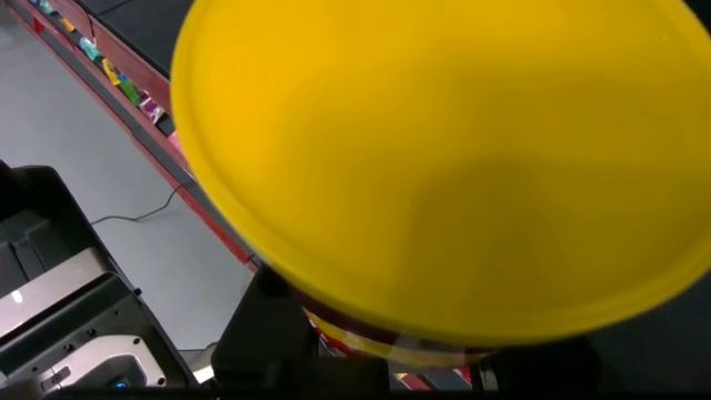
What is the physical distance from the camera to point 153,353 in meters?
0.415

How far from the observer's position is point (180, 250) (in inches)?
52.87

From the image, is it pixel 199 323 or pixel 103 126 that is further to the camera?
pixel 103 126

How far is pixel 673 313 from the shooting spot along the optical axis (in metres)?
0.251

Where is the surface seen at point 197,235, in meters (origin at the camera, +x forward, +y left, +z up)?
(1.357, 0.577, -0.124)

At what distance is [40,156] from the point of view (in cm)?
160.6

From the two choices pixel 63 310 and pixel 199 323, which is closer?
pixel 63 310

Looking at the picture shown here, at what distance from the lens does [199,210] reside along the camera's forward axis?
134.0cm

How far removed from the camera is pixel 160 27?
500 millimetres

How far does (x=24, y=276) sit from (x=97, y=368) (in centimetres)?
14.3

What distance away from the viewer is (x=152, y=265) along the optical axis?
52.55 inches

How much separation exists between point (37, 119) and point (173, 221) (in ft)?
3.210

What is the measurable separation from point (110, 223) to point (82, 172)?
301 millimetres

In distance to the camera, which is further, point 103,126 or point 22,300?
point 103,126

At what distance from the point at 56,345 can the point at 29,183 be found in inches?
8.83

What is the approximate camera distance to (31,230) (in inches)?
18.07

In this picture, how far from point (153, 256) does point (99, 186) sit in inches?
17.08

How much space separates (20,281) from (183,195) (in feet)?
3.267

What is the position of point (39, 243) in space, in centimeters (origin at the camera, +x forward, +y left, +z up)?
(45.2, 38.8, -5.2)

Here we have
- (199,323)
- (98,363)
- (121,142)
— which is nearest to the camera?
(98,363)

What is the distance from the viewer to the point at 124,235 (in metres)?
1.408

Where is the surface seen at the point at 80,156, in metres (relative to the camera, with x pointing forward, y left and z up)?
(1.582, 1.182, 0.200)

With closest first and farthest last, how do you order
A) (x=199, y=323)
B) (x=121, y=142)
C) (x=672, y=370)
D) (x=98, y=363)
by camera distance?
(x=672, y=370), (x=98, y=363), (x=199, y=323), (x=121, y=142)
